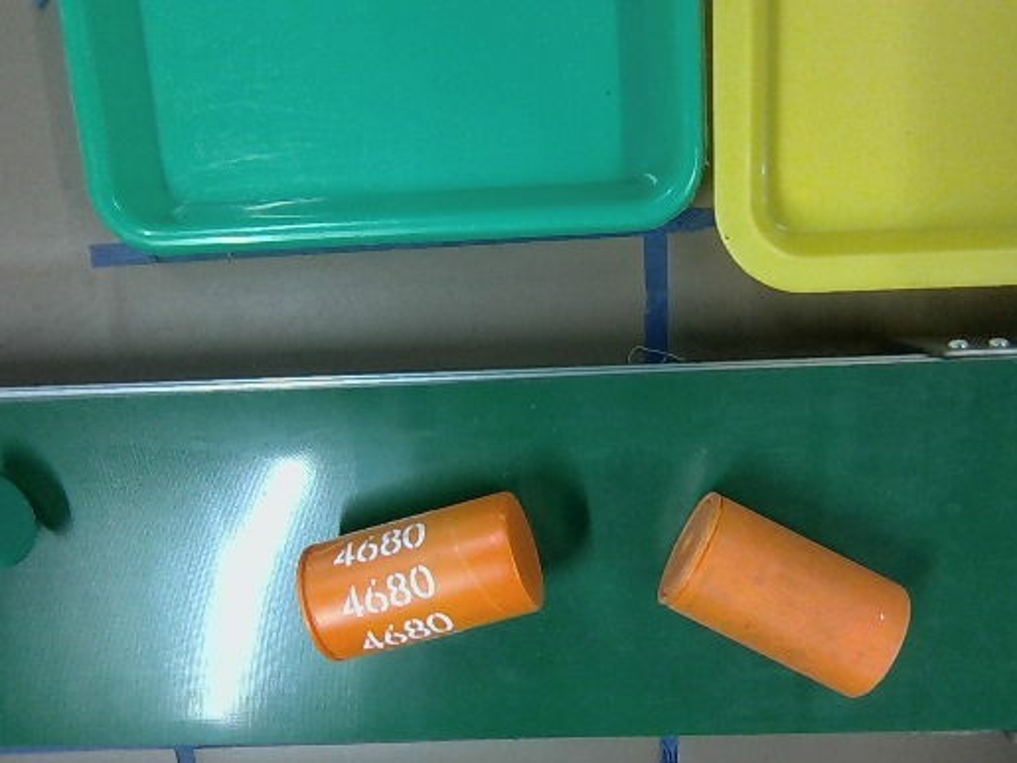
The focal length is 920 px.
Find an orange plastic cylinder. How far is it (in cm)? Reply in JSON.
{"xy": [767, 588], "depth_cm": 32.4}
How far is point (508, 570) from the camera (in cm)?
32.5
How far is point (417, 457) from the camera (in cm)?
35.4
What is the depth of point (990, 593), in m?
0.36
